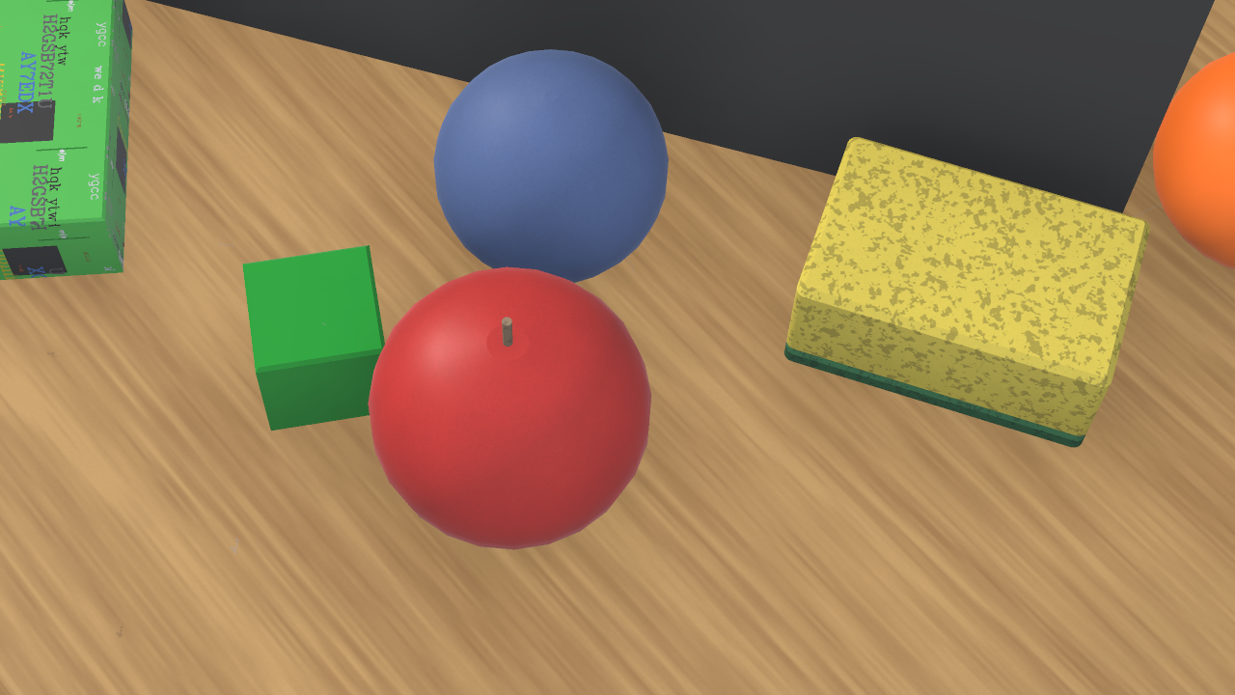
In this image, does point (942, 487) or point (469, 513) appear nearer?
point (469, 513)

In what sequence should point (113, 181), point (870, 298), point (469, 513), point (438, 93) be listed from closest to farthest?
point (469, 513) < point (870, 298) < point (113, 181) < point (438, 93)

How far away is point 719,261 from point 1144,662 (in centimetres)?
16.7

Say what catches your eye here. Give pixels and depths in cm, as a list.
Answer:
- ball (551, 165): 53.9 cm

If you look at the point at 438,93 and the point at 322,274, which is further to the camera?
the point at 438,93

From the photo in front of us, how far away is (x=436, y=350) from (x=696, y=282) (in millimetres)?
115

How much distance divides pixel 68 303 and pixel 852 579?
239 mm

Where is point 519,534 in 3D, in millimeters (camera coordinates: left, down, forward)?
(25, 48, 513)

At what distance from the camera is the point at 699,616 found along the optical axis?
0.540 meters

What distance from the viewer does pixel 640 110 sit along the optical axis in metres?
0.556

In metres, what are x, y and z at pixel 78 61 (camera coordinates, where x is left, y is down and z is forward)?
(0.159, -0.084, 0.593)

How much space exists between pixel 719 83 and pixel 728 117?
0.015 m

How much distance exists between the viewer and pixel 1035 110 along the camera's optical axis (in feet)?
1.842

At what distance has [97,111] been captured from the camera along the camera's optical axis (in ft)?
1.915

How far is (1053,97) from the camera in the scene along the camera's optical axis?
55.5 cm

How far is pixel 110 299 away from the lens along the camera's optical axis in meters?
0.585

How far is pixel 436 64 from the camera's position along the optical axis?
625 mm

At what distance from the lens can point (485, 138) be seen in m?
0.544
